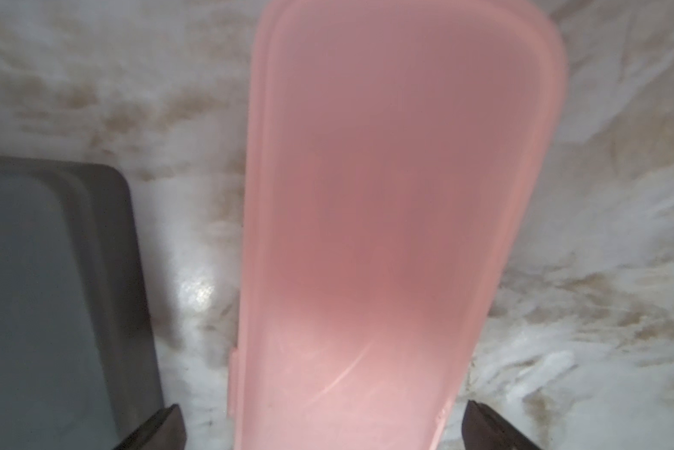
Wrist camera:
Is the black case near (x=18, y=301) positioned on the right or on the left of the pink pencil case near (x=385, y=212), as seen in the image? left
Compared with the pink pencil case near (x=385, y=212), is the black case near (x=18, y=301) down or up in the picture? down
